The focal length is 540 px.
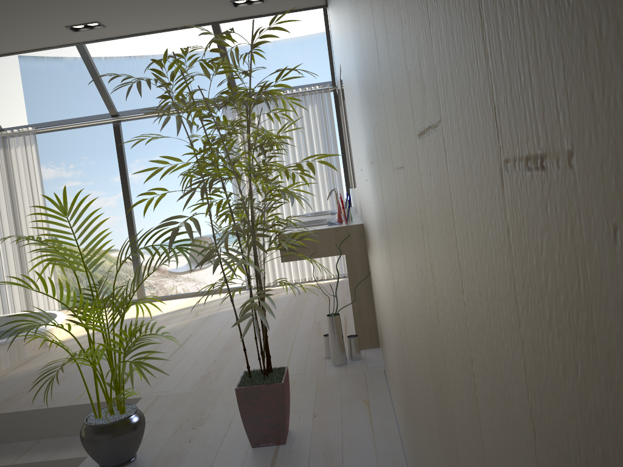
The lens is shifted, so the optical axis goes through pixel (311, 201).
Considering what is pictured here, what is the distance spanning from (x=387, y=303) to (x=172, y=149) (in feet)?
48.8

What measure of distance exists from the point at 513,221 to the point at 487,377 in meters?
0.20

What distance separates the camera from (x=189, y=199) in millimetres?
1916

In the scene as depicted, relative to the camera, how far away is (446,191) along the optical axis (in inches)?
22.6

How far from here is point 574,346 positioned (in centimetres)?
29

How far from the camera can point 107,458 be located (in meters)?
2.15

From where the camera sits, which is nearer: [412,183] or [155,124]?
[412,183]

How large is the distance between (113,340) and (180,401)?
907mm

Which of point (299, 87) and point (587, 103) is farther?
point (299, 87)

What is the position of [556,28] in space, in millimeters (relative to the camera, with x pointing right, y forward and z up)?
(117, 257, 82)

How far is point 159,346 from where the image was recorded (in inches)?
159

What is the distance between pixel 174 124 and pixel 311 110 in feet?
36.3

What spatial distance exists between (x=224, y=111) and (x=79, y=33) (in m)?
1.59

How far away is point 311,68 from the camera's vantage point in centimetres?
1599

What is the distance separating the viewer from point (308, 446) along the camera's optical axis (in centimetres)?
218

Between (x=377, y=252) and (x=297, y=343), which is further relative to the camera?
(x=297, y=343)

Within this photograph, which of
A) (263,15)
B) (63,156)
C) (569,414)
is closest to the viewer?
(569,414)

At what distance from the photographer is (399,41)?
2.54ft

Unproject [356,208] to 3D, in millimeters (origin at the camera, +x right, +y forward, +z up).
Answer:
(373, 4488, -59)

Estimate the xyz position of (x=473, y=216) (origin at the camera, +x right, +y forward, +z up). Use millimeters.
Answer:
(141, 470, -14)

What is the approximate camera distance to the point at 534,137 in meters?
0.30

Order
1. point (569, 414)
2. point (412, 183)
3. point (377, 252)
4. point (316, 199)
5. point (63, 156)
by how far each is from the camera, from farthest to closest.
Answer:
point (63, 156)
point (316, 199)
point (377, 252)
point (412, 183)
point (569, 414)

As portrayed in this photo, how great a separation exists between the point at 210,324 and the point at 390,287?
3.21 m
